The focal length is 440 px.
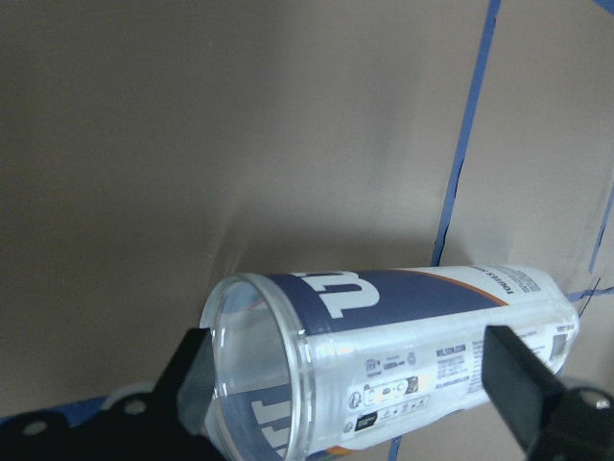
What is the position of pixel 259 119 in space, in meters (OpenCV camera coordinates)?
(-0.022, -0.050, 0.198)

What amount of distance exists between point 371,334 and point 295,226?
0.077 metres

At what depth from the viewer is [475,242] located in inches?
12.52

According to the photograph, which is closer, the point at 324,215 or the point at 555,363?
the point at 324,215

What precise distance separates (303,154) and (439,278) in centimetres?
8.8

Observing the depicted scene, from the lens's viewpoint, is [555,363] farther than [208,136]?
Yes

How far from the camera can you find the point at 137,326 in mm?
186

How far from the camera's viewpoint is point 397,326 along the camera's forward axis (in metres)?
0.173

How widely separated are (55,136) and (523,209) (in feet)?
1.051

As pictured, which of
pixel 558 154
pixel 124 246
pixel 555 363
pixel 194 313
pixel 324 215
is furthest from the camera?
pixel 558 154

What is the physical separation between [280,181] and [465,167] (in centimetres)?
14.4

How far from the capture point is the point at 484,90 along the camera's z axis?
0.948 ft

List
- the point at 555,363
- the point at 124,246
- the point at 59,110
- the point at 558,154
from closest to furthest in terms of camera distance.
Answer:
the point at 59,110 < the point at 124,246 < the point at 555,363 < the point at 558,154

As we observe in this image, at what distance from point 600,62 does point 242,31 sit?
13.09 inches

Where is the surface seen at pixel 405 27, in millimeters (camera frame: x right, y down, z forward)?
(51, -109, 237)

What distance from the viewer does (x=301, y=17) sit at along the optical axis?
7.85 inches

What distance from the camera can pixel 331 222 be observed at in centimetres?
23.6

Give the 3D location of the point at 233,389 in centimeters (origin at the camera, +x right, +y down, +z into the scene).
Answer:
(-3.3, 6.8, 19.3)

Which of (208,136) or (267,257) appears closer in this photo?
(208,136)

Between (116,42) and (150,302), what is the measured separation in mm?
101

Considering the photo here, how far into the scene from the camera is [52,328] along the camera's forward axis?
0.548 feet

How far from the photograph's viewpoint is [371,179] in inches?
9.70

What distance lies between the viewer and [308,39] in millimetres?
204
